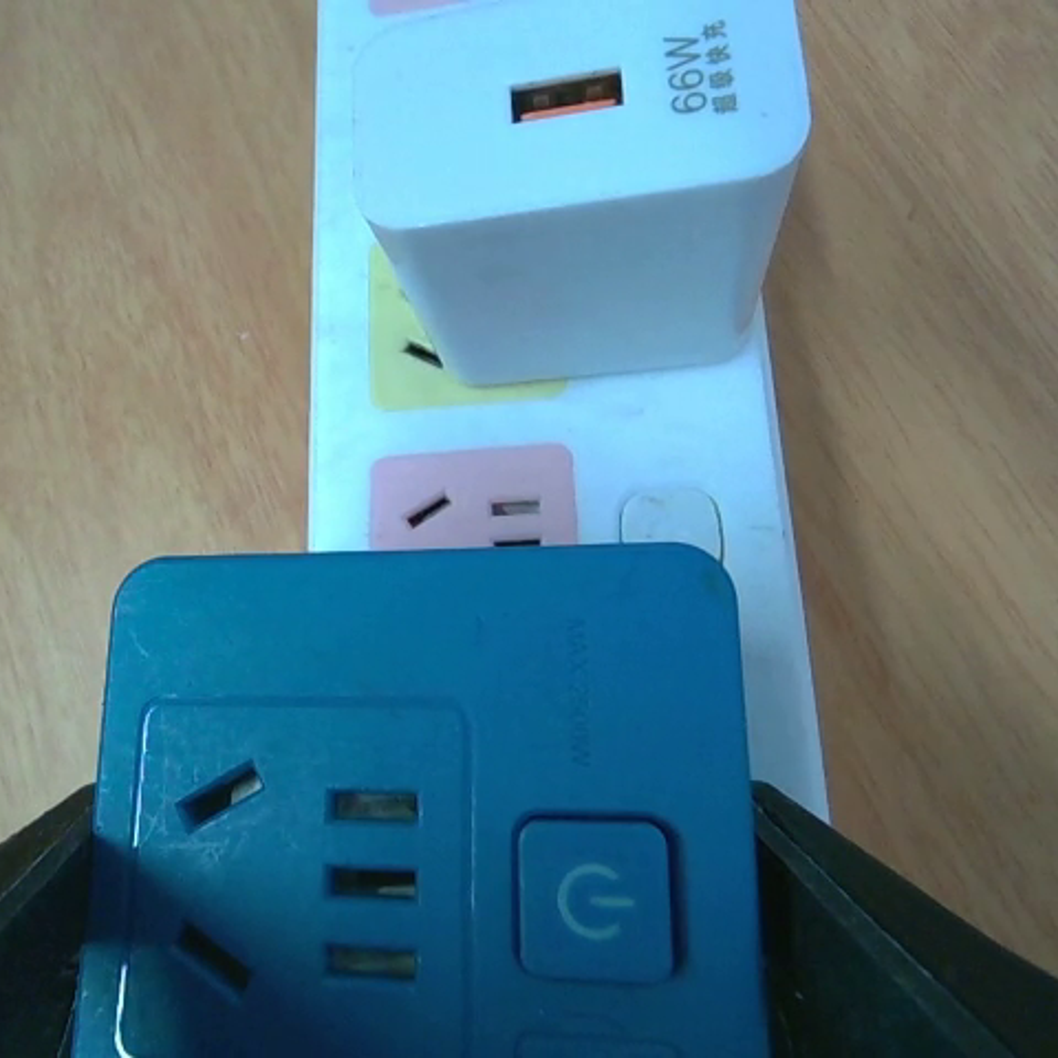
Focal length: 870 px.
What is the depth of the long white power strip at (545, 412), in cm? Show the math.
Real span ≈ 7.6 cm
Endpoints: (311, 443), (770, 383)
Apparent span = √((770 − 311)² + (443 − 383)²) = 463 px
Distance from the camera = focal length × real span ÷ apparent span = 870 × 7.6 ÷ 463 = 14.3 cm
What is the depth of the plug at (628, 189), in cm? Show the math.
Real span ≈ 4.7 cm
Endpoints: (358, 196), (790, 185)
Apparent span = √((790 − 358)² + (196 − 185)²) = 432 px
Distance from the camera = focal length × real span ÷ apparent span = 870 × 4.7 ÷ 432 = 9.5 cm
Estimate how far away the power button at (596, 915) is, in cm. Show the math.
Real span ≈ 1.3 cm
Endpoints: (596, 821), (596, 979)
Apparent span = 979 − 821 = 158 px
Distance from the camera = focal length × real span ÷ apparent span = 870 × 1.3 ÷ 158 = 7.2 cm
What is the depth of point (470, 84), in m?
0.100
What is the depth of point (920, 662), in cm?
14.9
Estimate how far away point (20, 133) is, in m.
0.222
